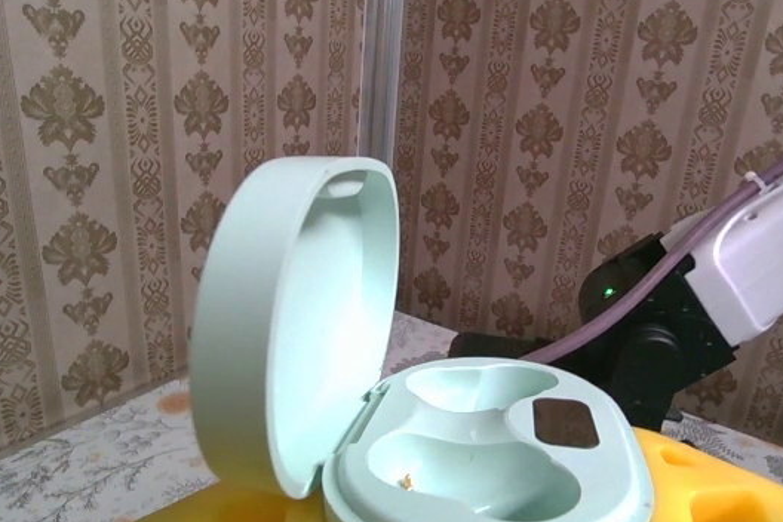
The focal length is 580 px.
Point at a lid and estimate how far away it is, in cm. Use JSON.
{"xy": [294, 313], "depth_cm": 7.6}
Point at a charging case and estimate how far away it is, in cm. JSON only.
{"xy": [485, 482], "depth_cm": 7.1}
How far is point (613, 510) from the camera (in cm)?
5.8
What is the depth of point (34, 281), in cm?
52.9
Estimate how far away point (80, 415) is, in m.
0.585
